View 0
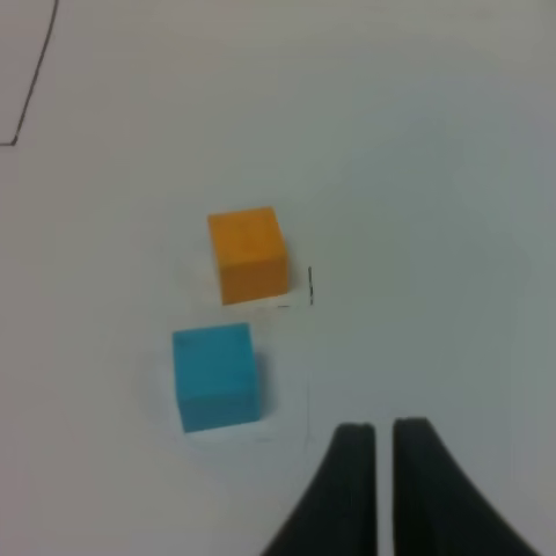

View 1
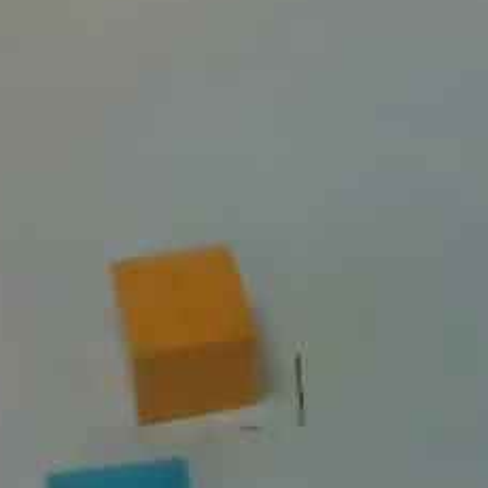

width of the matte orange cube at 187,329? 4.1cm.
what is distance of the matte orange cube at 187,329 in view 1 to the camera 40.6cm.
